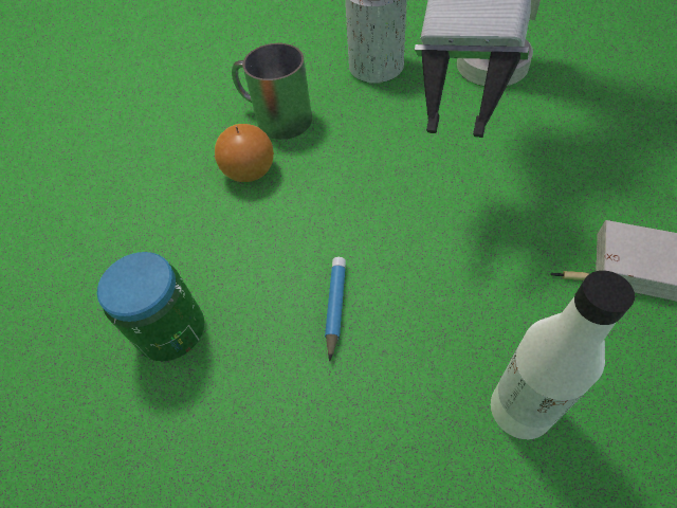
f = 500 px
Q: For this image, determine the depth of the spot at (526, 382). A rough figure will do. Spell it out.
A: three hundred ninety-seven millimetres
Q: Estimate how far from the lens the spot at (370, 402) is. A rough figure will do. Spell it out.
A: five hundred twelve millimetres
Q: is the camera less than 290 millimetres away from the mug near (276, 95)
Yes or no?
A: no
Q: Which sits in front relative to the camera, the marker near (334, 304) or the bottle near (560, 358)?
A: the bottle
